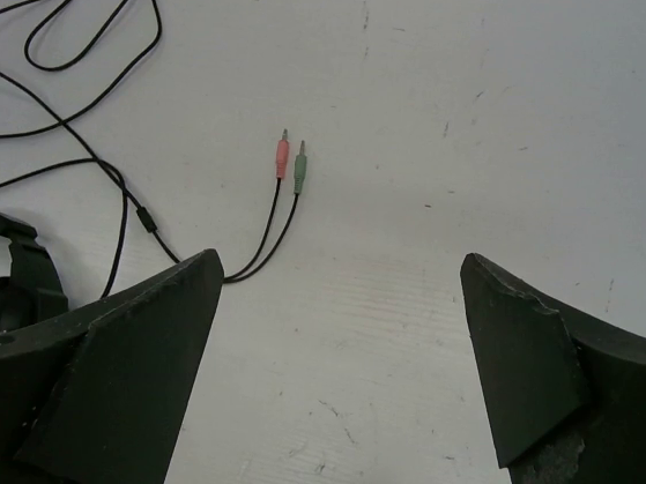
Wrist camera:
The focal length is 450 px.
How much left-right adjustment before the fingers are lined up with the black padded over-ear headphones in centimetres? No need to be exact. 21 cm to the left.
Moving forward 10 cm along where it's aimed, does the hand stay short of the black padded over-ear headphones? No.
